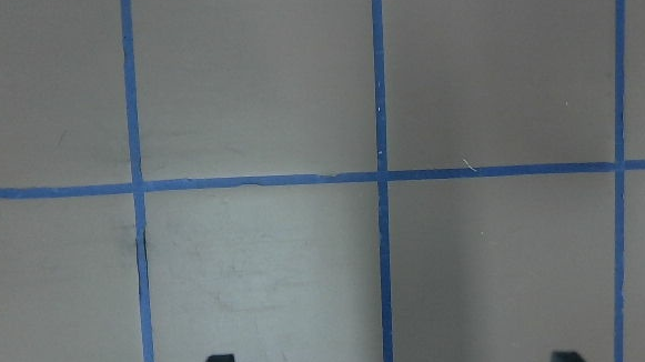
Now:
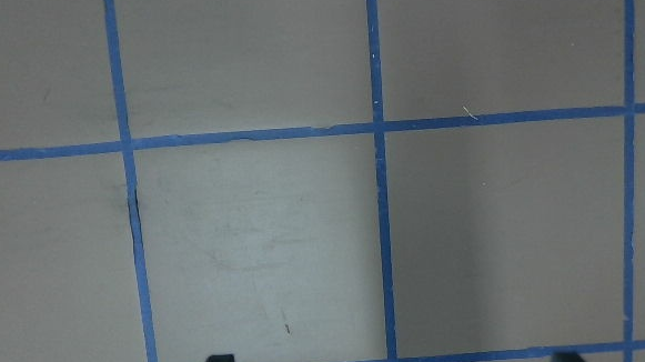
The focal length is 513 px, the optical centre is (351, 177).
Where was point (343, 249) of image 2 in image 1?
[344, 293]
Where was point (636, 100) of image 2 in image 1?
[626, 157]
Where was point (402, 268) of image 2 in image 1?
[401, 313]
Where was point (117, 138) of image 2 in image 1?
[129, 180]
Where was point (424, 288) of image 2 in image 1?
[422, 333]
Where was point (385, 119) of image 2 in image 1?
[389, 169]
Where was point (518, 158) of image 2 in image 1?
[515, 209]
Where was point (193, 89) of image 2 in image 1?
[205, 135]
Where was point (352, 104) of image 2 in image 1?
[357, 154]
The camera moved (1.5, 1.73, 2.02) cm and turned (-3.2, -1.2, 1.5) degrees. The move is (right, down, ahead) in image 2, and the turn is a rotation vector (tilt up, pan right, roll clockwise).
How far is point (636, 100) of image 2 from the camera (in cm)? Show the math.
In image 1: (626, 157)
Lens distortion: small
Without the rotation = (626, 157) rotated by (3.2, 1.2, -1.5) degrees = (640, 120)
Disparity in y = 120 - 100 = 20 px
Pixels from centre = 120 - 177 = -57 px
Depth = (focal length · move down - pixels from centre · move ahead) / disparity = (513 · 1.73 - (-57) · 2.02) / 20 = (887.49 - (-115.14)) / 20 = 1002.63 / 20 = 50.1 cm
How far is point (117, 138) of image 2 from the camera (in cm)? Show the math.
In image 1: (129, 180)
Lens distortion: small
Without the rotation = (129, 180) rotated by (3.2, 1.2, -1.5) degrees = (141, 157)
Disparity in x = 141 - 117 = 24 px
Pixels from centre = 141 - 351 = -210 px
Depth = (focal length · move right - pixels from centre · move ahead) / disparity = (513 · 1.5 - (-210) · 2.02) / 24 = (769.5 - (-424.2)) / 24 = 1193.7 / 24 = 49.7 cm
